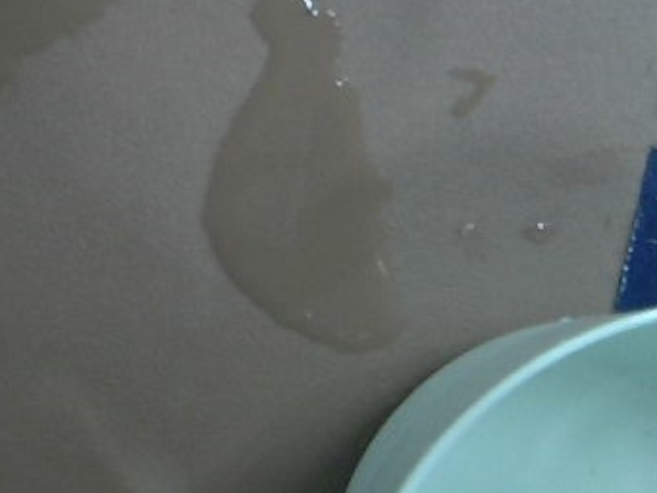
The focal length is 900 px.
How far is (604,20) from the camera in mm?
177

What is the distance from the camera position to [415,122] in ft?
0.556

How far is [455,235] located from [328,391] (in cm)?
3.8

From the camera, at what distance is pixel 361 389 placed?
17.2 centimetres

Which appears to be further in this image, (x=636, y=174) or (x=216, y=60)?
(x=636, y=174)

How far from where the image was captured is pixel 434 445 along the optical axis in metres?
0.130

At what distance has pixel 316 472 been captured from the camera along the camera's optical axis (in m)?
0.172

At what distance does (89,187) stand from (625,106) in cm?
10.3

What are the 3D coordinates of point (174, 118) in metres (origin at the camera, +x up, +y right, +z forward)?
(0.023, -0.028, 0.158)

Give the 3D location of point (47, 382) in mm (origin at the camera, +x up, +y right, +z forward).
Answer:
(-24, -50, 157)

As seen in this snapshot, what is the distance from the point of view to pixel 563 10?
0.573 feet

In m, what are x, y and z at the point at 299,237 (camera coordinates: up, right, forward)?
(0.002, -0.005, 0.166)

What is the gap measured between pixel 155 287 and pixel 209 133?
1.16 inches

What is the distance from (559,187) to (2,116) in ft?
0.344

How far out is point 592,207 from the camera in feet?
0.590

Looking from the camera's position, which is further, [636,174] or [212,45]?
[636,174]

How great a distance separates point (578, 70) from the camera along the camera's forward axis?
0.177 metres

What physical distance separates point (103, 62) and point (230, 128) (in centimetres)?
2.5

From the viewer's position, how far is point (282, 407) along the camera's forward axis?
16.8cm

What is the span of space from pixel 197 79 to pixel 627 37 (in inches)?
3.29
